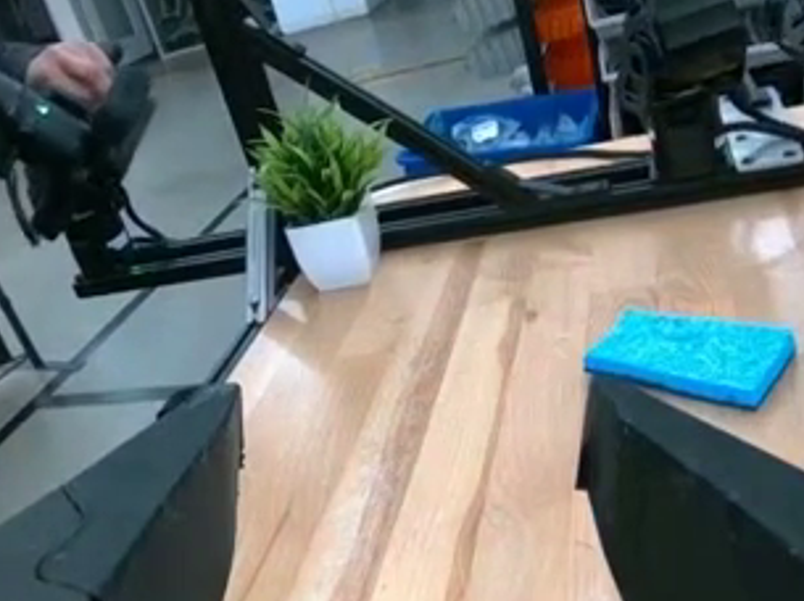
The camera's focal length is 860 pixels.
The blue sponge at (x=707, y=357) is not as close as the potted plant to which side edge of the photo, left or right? left
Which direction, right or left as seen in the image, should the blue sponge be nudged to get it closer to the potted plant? left
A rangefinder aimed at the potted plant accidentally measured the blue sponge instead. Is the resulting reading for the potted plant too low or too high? too low
